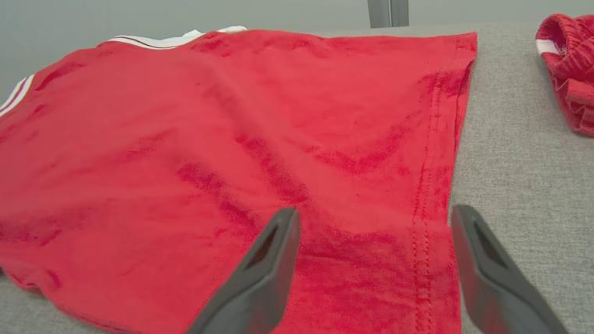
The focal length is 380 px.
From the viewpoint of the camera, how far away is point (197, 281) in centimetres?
17.8

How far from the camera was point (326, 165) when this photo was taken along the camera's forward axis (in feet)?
0.69

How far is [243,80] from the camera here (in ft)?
0.99

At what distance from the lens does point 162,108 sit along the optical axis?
29.4 cm

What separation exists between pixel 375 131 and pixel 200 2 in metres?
0.55

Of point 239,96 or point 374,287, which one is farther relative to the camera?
point 239,96

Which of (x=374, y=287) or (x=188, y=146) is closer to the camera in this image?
(x=374, y=287)

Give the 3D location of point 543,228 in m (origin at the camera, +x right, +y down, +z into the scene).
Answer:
(0.111, 0.028, 0.156)

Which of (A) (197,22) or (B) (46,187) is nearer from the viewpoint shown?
(B) (46,187)

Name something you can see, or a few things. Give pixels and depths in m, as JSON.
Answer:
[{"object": "hem", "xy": [436, 165], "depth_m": 0.190}]

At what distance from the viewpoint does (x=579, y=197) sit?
16.3cm

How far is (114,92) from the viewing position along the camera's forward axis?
0.34 metres

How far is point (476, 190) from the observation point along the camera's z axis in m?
0.18

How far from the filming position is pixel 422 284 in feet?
0.46

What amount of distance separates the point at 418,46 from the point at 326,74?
76 mm

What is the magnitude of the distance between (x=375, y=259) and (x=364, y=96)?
0.445 feet

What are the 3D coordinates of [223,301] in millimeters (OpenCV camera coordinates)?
(-15, 27, 80)
